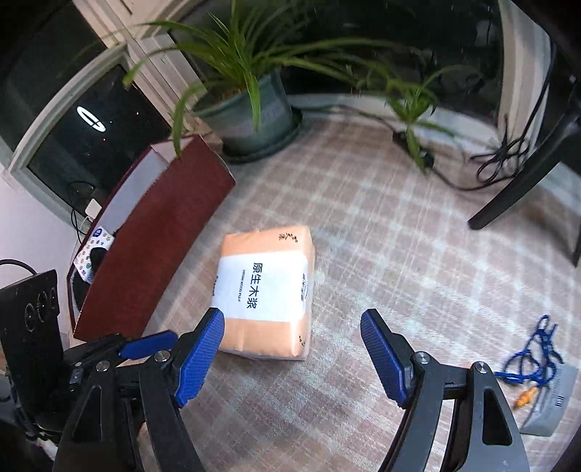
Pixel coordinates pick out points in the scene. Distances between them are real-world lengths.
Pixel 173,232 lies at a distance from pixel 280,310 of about 7.4 inches.
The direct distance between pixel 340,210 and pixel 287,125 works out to 6.8 inches.
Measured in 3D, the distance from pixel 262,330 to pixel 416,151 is 9.0 inches.
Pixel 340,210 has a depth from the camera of 9.1 inches.
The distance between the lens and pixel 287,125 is 11.9 inches.
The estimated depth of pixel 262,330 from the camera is 6.0 inches.
